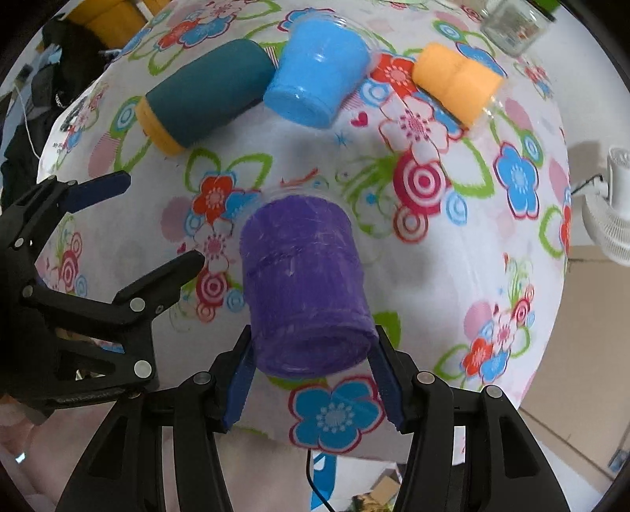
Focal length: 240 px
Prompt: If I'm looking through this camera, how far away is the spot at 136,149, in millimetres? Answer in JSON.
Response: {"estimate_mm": 173}

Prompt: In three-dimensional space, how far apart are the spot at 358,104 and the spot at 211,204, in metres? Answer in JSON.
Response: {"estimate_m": 0.149}

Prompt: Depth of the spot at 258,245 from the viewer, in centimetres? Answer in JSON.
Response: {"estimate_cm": 10.0}

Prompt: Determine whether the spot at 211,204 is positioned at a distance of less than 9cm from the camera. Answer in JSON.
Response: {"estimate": false}

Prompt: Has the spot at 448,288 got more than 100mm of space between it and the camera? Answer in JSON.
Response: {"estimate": true}

